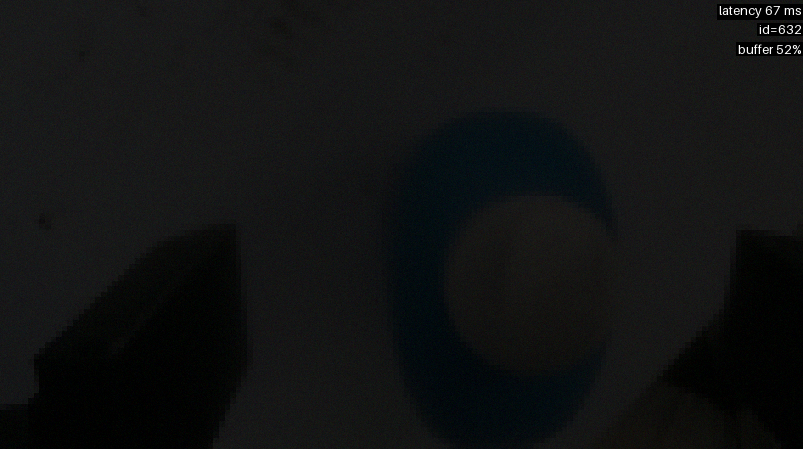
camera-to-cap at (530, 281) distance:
110mm.
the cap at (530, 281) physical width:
29mm.
